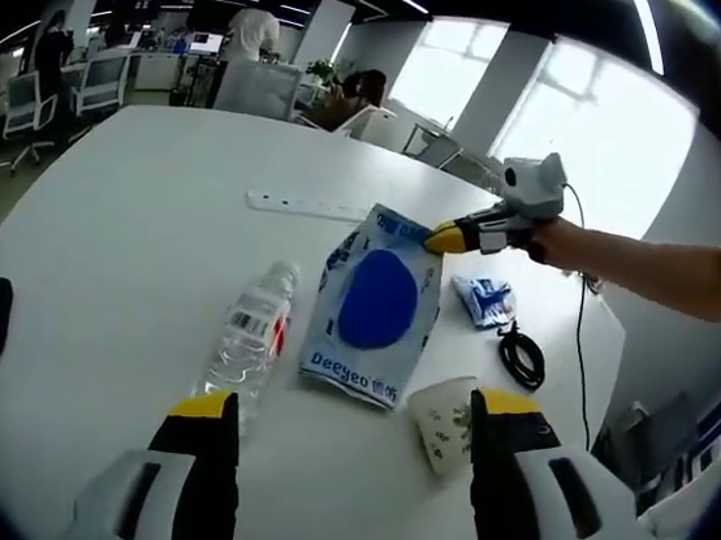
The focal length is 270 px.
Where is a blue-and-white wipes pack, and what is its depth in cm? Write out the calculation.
Pixel: (375, 305)
Edges: (321, 281), (431, 327)
Span in pixels = √((431 - 321)² + (327 - 281)²) = 119 px
Actual span ≈ 13.1 cm
Distance = focal length × actual span / span in pixels = 270 × 13.1 / 119 = 29.7 cm
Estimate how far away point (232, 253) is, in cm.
31.0
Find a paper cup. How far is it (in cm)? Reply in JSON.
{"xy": [445, 419], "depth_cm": 20.1}
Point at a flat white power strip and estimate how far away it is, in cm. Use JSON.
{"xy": [312, 206], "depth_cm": 46.5}
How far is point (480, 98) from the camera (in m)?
2.431
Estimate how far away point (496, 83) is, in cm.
221.3
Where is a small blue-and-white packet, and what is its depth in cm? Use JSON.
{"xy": [484, 299], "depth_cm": 43.0}
